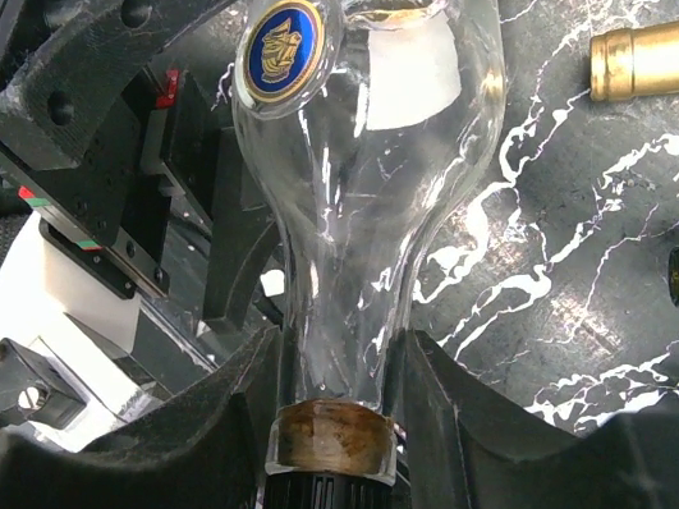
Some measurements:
**Question:** How far back from the lens is the surface at (624, 362)?
Options: 14.4 centimetres | 10.0 centimetres | 20.7 centimetres | 29.9 centimetres
**Answer:** 29.9 centimetres

**Question:** Tell me by how much the surface at (596, 200) is farther from the camera than the surface at (411, 265).
Options: 59.4 centimetres | 29.3 centimetres | 14.4 centimetres | 7.1 centimetres
**Answer:** 14.4 centimetres

**Question:** How far is the surface at (426, 290) from where the picture was taken?
Options: 15.0 centimetres | 33.3 centimetres | 22.3 centimetres | 10.0 centimetres
**Answer:** 33.3 centimetres

**Question:** Compute the depth of the surface at (154, 195) in camera coordinates.
Options: 22.2 centimetres | 40.9 centimetres
**Answer:** 22.2 centimetres

**Question:** What's the as-the-crow-flies distance from the surface at (624, 362) to the surface at (411, 265)?
Options: 21.7 centimetres | 34.8 centimetres
**Answer:** 21.7 centimetres

**Question:** The surface at (400, 384) — depth?
Options: 12.7 centimetres | 6.9 centimetres
**Answer:** 12.7 centimetres

**Question:** Check: the surface at (100, 27) nearer than 28 centimetres to camera?
Options: No | Yes
**Answer:** Yes

